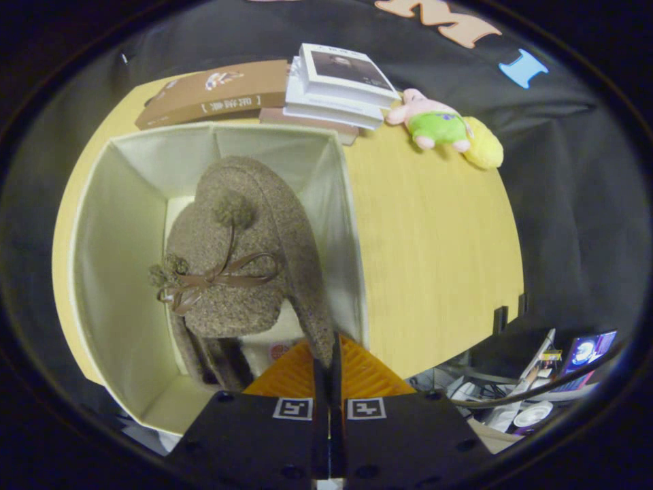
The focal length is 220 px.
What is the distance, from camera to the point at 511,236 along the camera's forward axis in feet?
1.626

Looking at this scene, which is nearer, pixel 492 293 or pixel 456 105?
pixel 492 293

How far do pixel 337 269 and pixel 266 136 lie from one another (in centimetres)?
13.1

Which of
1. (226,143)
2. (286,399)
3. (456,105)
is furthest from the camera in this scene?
(456,105)

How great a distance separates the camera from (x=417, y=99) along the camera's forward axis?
408 mm

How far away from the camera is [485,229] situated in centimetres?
45.4

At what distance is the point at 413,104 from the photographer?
39.1 centimetres

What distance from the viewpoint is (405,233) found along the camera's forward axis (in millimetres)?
371

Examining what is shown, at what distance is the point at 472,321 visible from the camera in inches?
14.81

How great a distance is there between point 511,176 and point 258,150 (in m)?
1.244

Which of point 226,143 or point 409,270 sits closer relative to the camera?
point 226,143

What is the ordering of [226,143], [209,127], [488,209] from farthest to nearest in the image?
[488,209]
[226,143]
[209,127]

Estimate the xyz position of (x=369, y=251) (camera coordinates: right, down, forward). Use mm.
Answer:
(67, 11, 341)

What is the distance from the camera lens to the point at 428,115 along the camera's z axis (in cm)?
36.1

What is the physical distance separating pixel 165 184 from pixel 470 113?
104.3 cm

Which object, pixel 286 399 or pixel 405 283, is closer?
pixel 286 399

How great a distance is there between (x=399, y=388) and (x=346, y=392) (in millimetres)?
23

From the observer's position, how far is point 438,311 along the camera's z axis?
35.3cm

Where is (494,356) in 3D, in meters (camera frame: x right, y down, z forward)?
(1.093, 0.821, 0.951)

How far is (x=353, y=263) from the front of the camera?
0.142 meters

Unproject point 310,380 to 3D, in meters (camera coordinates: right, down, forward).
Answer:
(-0.008, 0.071, 0.085)

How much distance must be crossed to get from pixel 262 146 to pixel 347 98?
26.2cm

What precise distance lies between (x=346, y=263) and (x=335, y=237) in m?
0.027
